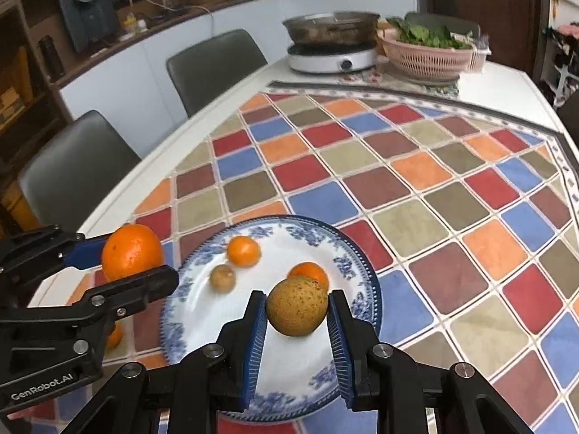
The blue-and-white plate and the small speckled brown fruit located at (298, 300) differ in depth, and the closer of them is the small speckled brown fruit.
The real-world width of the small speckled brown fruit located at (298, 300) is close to 24 mm.
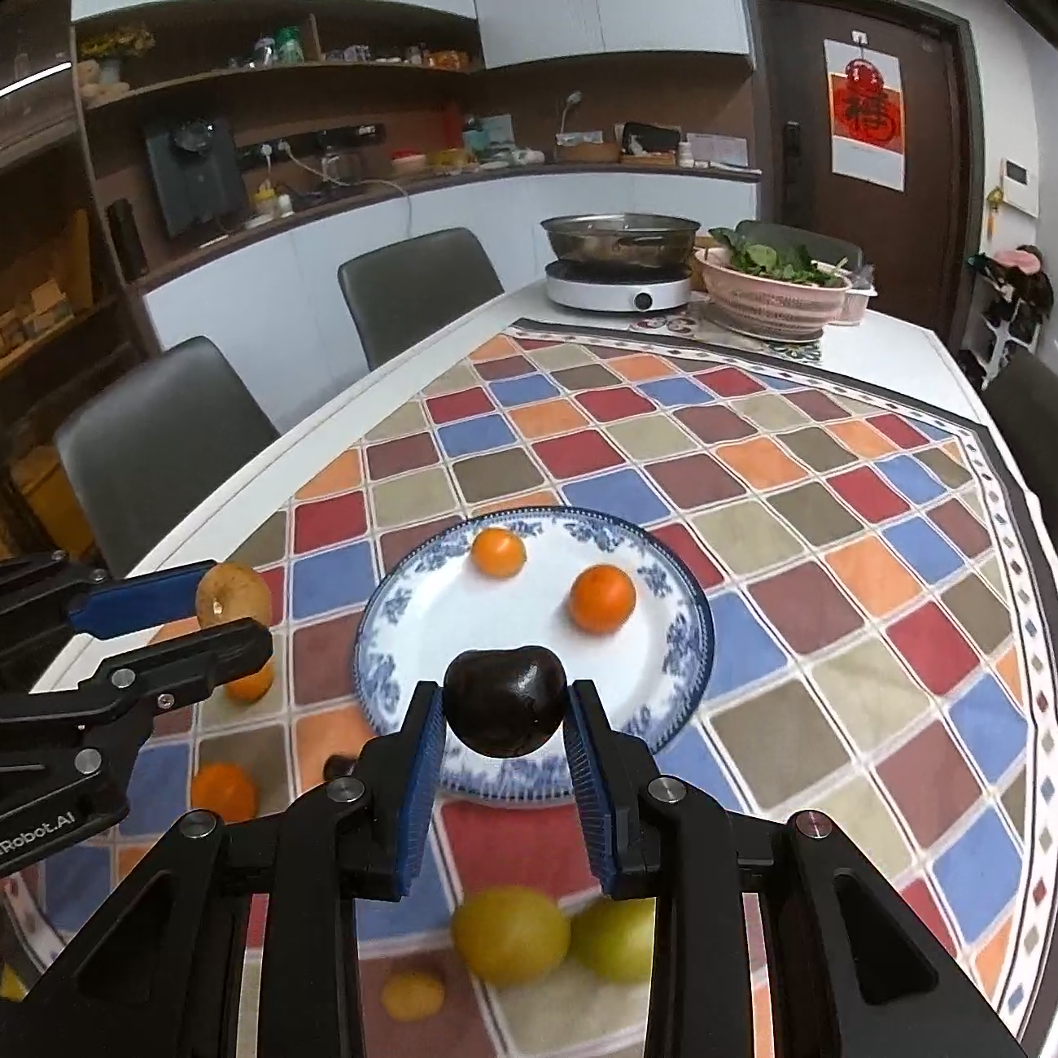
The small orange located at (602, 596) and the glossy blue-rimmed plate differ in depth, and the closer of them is the small orange.
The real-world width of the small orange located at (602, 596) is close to 41 mm.
